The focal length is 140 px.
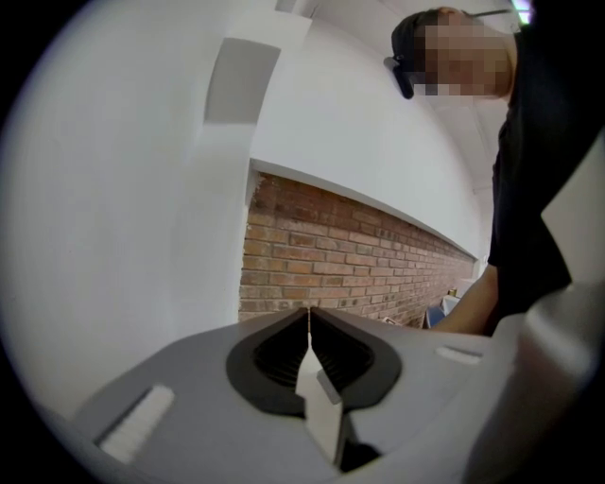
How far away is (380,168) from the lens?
0.558 meters

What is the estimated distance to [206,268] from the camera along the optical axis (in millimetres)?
305

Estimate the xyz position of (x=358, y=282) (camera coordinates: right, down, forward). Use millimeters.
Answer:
(300, 215, 735)

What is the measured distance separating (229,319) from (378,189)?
2.449 ft

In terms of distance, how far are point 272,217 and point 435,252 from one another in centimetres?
154.6

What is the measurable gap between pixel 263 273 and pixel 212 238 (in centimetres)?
28.4

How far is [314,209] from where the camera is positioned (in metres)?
0.616

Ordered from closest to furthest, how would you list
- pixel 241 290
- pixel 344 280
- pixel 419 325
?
pixel 241 290 → pixel 344 280 → pixel 419 325

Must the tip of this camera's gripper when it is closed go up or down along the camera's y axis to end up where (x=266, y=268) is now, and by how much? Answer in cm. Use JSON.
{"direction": "down", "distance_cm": 5.1}

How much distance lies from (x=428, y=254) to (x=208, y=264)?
156.2 centimetres

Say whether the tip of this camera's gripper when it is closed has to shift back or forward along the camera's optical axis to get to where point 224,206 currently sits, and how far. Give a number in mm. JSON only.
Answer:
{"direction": "forward", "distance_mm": 203}

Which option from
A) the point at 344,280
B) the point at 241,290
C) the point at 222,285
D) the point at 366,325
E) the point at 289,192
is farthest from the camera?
the point at 344,280

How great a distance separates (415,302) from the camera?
1018 mm

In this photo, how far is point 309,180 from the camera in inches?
19.17

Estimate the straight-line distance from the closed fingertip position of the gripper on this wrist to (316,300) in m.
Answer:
0.580

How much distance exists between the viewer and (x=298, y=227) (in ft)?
1.952

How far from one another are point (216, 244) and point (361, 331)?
346mm

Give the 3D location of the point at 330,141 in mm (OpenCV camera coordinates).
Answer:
(98, -375, 455)

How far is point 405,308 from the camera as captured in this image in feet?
3.128

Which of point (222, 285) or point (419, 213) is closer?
point (222, 285)

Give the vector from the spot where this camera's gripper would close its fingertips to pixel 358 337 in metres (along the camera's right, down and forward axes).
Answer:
(0.021, -0.004, -0.047)

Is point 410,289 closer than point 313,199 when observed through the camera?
No

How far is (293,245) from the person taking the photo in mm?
592

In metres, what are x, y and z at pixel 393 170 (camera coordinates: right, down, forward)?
(0.446, -0.360, 0.595)

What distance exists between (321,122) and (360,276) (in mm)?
744

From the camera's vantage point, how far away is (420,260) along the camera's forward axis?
991 millimetres
